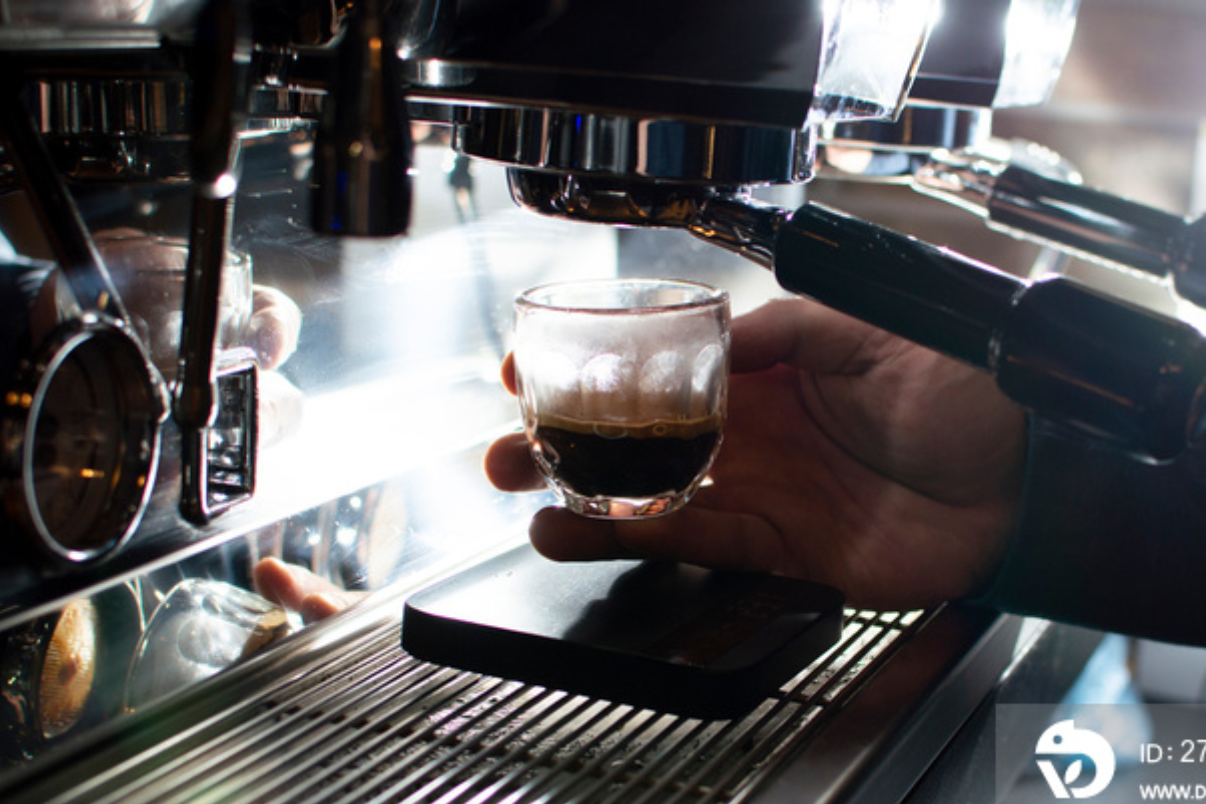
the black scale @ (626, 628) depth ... 0.579 meters
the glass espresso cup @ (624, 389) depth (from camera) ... 0.594 meters
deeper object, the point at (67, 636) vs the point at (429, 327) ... the point at (429, 327)
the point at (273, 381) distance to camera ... 0.626 meters
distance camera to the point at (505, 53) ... 0.511 meters
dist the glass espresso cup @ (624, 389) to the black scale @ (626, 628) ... 0.071 meters
